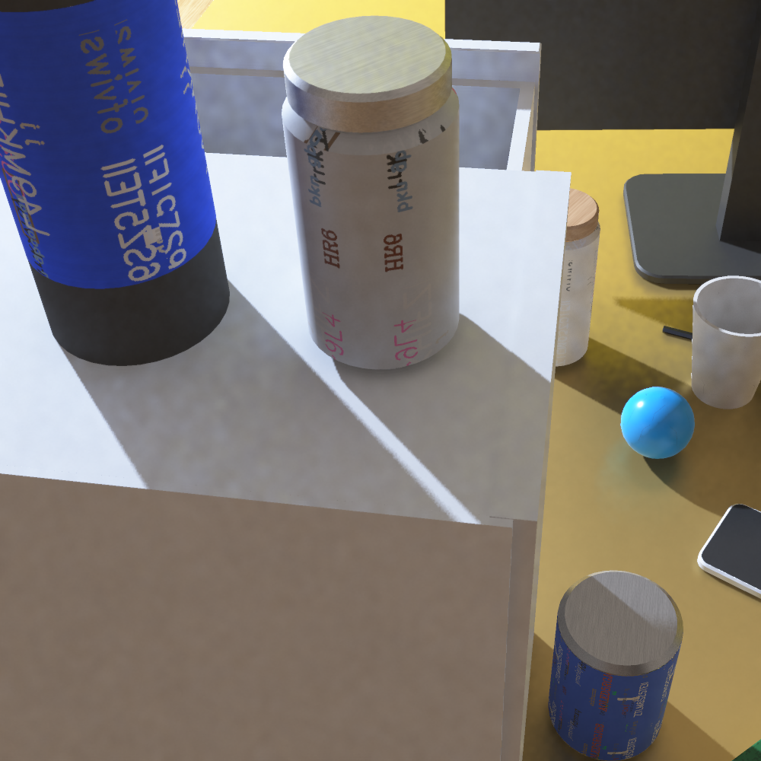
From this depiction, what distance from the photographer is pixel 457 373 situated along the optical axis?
444mm

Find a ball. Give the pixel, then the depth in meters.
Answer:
(657, 422), 0.875 meters

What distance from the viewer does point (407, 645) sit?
1.479 feet

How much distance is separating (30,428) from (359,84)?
18.2 cm

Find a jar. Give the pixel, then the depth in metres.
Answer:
(375, 188), 0.381 metres

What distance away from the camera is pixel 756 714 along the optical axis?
75.1 centimetres

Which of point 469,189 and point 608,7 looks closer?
point 469,189

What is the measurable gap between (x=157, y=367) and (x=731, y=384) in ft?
1.967

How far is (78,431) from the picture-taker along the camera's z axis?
431 millimetres

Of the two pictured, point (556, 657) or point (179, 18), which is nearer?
point (179, 18)

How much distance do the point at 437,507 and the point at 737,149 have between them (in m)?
0.738

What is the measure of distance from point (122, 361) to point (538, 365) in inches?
6.46

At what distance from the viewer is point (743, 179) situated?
3.426ft

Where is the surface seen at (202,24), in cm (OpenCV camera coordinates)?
(-23.2, -46.2, 148.4)

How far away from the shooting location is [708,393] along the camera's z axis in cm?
94.3

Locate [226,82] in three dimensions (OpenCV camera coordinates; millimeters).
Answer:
(-94, -182, 698)

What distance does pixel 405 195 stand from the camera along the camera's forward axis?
385 mm

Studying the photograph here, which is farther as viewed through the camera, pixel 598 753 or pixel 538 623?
pixel 538 623

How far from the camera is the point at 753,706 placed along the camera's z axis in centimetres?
75.5
